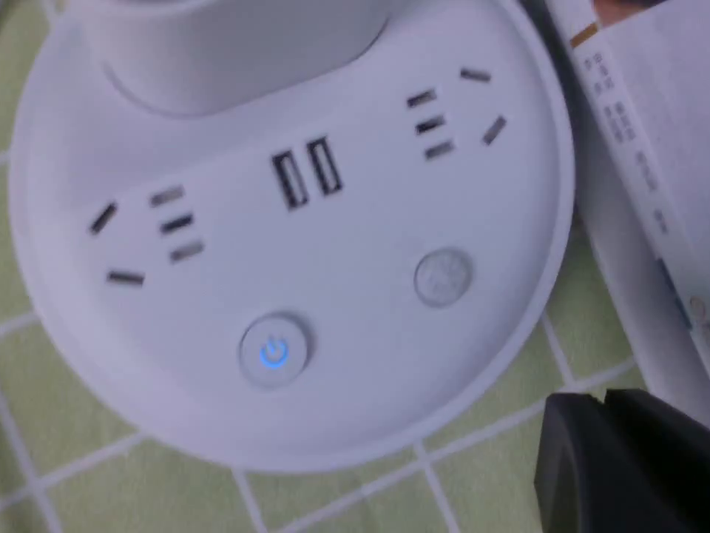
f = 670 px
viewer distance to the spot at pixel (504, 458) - 7 in
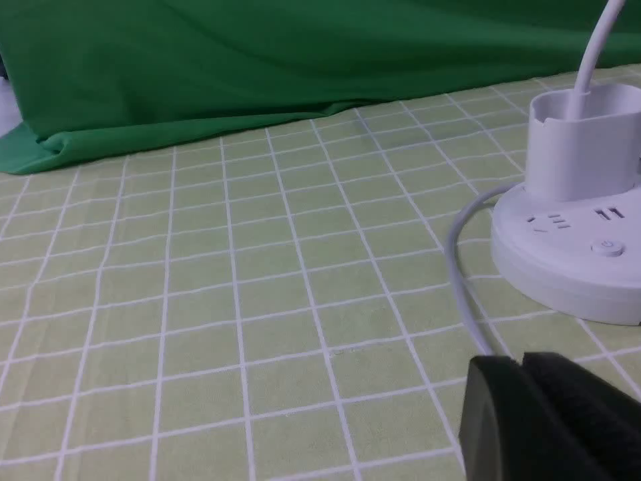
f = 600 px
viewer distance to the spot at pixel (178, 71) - 23 in
